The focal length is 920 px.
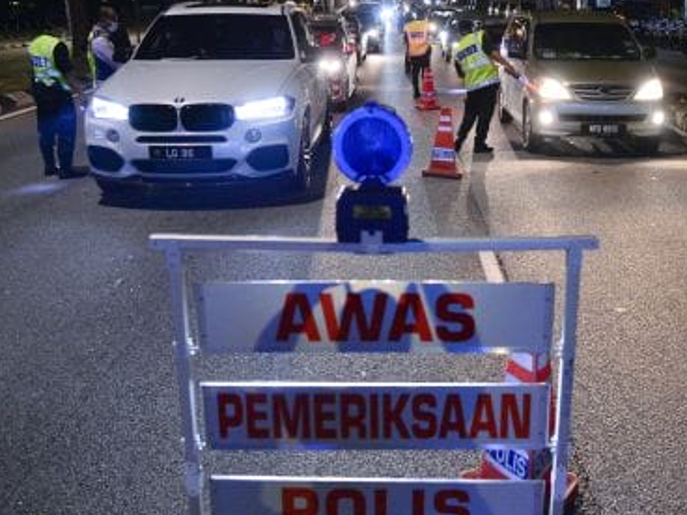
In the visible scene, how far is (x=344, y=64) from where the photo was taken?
17408 millimetres

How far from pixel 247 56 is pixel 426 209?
275 centimetres

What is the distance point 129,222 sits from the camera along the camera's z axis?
890cm

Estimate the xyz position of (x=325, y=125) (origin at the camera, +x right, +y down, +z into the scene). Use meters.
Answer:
(-0.23, -1.77, 12.48)

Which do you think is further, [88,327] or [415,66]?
[415,66]

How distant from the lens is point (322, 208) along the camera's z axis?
373 inches

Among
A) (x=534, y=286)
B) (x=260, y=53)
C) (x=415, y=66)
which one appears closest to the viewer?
(x=534, y=286)

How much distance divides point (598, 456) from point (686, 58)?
35245mm

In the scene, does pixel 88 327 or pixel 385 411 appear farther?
pixel 88 327

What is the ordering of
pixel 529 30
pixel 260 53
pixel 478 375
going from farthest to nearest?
pixel 529 30 → pixel 260 53 → pixel 478 375

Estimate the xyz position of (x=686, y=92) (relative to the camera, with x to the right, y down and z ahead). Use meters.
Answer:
(8.17, -3.95, 21.53)

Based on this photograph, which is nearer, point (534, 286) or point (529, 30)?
point (534, 286)

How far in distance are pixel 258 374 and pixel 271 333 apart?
2321 mm

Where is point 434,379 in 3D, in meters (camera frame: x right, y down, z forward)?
(0.50, 0.67, 5.00)

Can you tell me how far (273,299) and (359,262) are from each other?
4.58 m

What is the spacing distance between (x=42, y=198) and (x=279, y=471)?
701 centimetres

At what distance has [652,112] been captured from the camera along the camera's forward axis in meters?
12.1

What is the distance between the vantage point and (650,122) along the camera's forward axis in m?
12.1

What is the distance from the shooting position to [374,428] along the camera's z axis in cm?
294

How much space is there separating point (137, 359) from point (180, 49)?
19.3ft

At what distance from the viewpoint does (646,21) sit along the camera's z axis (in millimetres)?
48618

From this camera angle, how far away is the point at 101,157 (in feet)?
30.0

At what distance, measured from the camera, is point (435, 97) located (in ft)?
64.0
